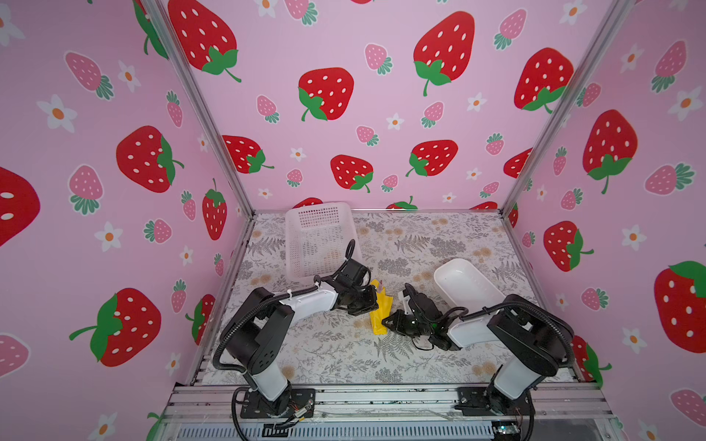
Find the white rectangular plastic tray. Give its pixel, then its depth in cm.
(455, 280), 100.7 cm
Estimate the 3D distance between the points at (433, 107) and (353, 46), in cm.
32.3
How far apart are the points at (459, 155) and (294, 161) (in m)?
0.662
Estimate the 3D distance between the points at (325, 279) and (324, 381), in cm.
33.6
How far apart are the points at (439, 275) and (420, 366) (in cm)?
31.5
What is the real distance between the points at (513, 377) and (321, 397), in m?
0.511
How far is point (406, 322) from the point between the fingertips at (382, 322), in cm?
11.9
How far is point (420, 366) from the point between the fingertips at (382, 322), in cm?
17.5
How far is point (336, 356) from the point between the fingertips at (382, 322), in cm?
18.4
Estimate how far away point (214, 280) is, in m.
1.019
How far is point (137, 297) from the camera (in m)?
0.649
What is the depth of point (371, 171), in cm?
112.7
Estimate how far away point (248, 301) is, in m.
0.500
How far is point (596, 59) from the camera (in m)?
0.780
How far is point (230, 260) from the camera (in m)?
1.123
